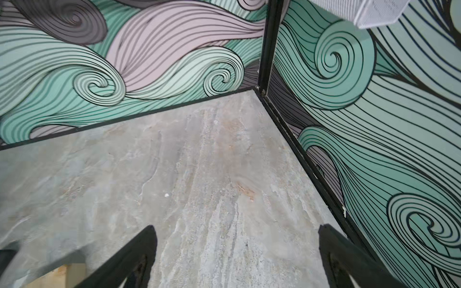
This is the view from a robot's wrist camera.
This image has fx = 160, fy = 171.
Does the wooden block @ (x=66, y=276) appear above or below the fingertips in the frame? below
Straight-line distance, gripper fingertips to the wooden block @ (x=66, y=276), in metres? 0.33 metres
